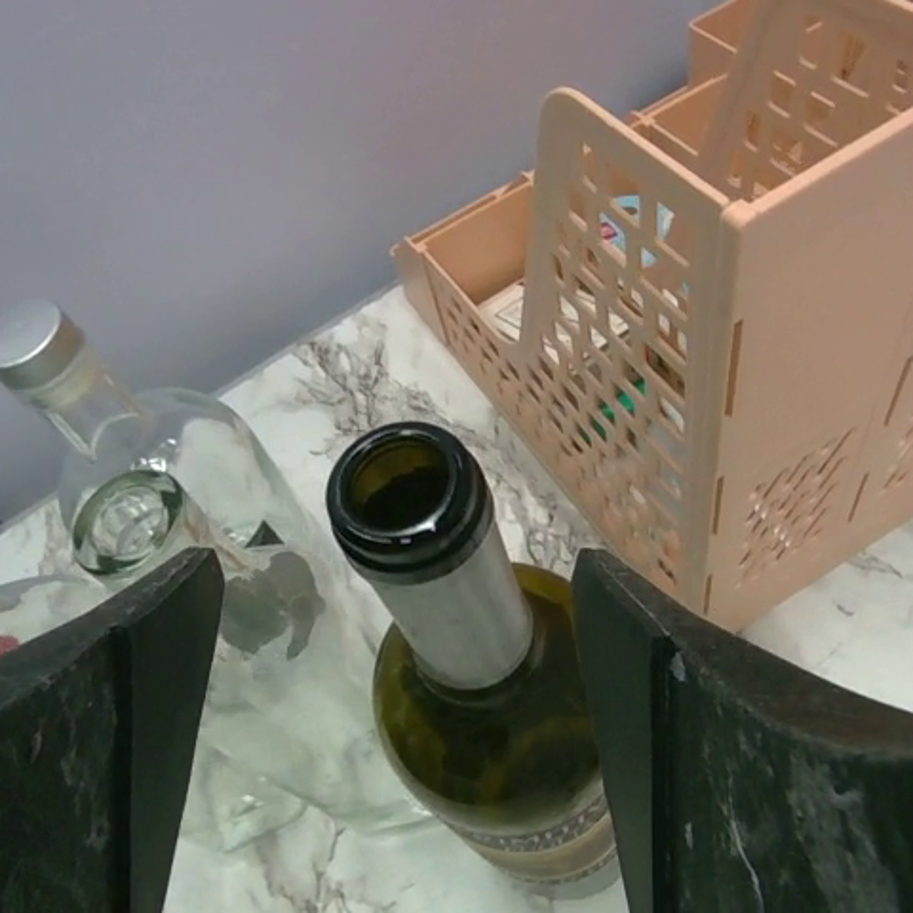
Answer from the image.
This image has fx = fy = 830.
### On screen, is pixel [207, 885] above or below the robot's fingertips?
Below

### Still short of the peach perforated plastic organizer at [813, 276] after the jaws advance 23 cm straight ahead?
No

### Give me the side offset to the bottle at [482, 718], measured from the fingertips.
Right 1.8 cm

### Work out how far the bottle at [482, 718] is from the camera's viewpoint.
Approximately 19.7 cm

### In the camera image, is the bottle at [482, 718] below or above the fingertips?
Below

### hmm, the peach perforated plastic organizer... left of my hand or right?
Right

